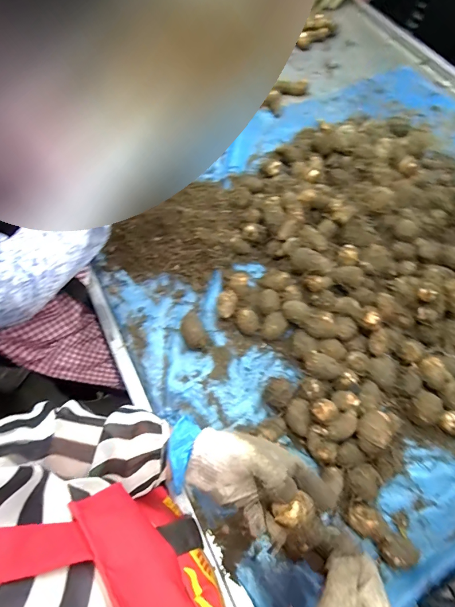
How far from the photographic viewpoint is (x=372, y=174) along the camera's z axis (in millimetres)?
732

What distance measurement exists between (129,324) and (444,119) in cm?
91.6

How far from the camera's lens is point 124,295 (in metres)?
0.653

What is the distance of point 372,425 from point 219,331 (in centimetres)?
27.1

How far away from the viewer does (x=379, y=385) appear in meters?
0.572

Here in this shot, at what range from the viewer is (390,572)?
472mm

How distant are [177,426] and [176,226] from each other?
0.406m

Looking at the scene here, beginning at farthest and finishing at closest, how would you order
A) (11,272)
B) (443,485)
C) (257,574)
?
(443,485), (257,574), (11,272)

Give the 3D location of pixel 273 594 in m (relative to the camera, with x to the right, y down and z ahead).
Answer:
(0.057, 0.364, 0.457)

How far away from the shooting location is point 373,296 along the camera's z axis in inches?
24.61

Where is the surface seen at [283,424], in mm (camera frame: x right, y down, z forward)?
(81, 174, 528)

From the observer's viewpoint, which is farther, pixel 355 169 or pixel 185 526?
pixel 355 169

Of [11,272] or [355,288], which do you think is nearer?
[11,272]

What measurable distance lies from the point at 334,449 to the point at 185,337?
27.4 cm

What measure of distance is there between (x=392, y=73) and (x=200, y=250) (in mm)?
798

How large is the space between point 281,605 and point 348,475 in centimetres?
17.6

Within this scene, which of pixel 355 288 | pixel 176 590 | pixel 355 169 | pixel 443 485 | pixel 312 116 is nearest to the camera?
pixel 176 590

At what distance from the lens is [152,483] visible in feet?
1.261

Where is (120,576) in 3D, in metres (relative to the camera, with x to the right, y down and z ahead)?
(-0.069, 0.176, 0.236)

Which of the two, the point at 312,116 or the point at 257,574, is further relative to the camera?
the point at 312,116

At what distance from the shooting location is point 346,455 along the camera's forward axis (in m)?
0.517

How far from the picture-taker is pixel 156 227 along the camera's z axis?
2.240 feet

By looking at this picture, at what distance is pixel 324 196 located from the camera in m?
0.681
